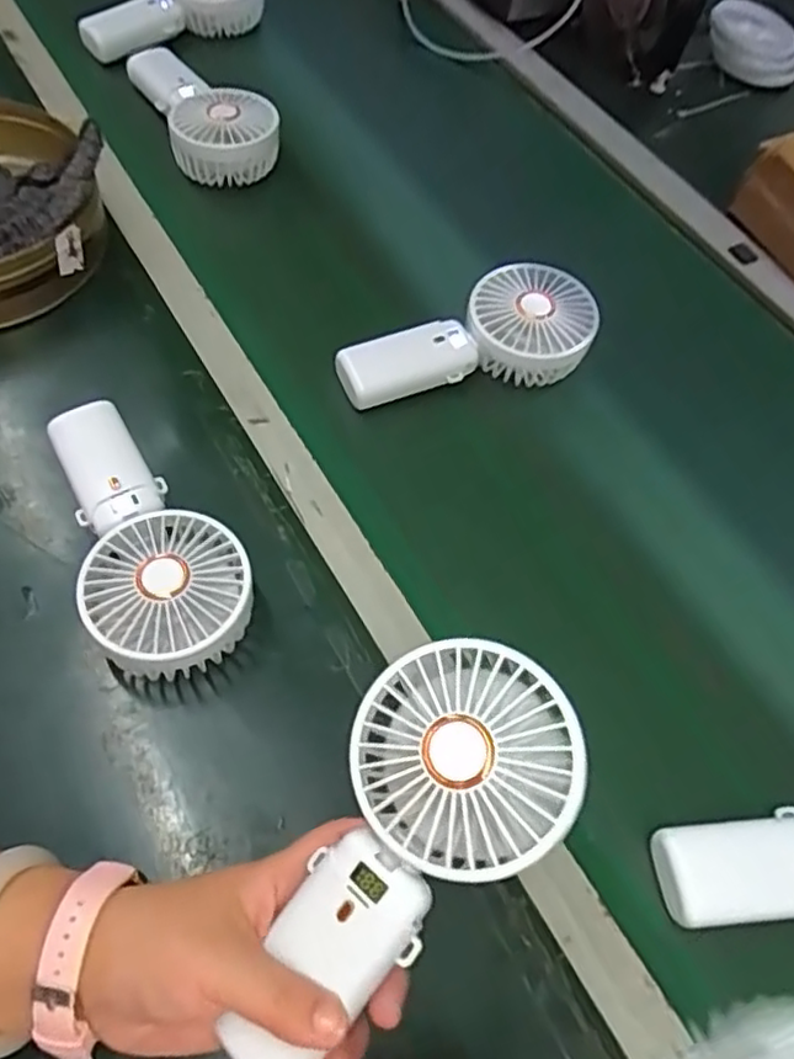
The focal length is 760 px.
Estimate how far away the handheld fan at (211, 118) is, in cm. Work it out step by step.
Opposite edges: (126, 67), (280, 144)
True size ≈ 15.2 cm
Apparent size = √((280 − 126)² + (144 − 67)²) = 172 px
Depth = focal length × true size / apparent size = 760 × 15.2 / 172 = 67.2 cm
